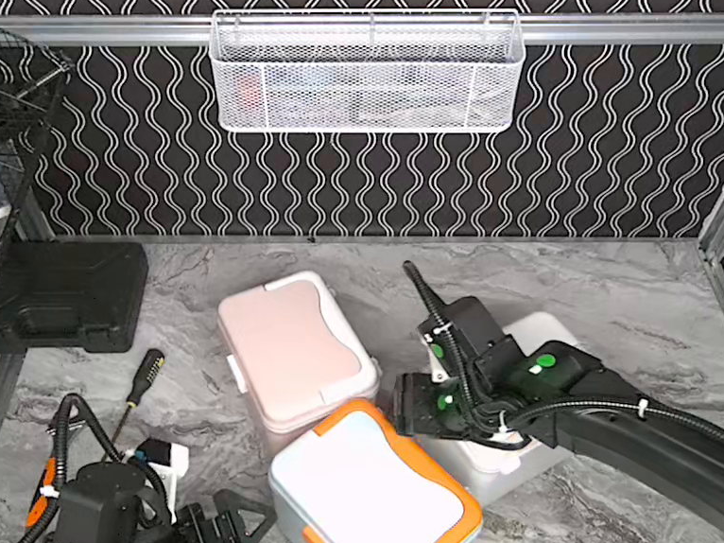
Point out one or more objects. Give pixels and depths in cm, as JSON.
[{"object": "black plastic tool case", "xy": [94, 292], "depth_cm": 109.3}]
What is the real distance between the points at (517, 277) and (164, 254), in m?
0.603
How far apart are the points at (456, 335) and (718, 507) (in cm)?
24.8
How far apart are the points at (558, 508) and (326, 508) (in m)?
0.345
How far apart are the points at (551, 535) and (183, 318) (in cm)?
63.1
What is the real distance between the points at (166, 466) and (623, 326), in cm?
75.7
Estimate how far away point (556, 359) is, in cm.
60.2
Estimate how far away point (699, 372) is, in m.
1.066
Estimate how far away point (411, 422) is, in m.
0.737
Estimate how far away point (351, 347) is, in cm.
90.2
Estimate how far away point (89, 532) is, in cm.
56.1
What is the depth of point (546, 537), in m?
0.904
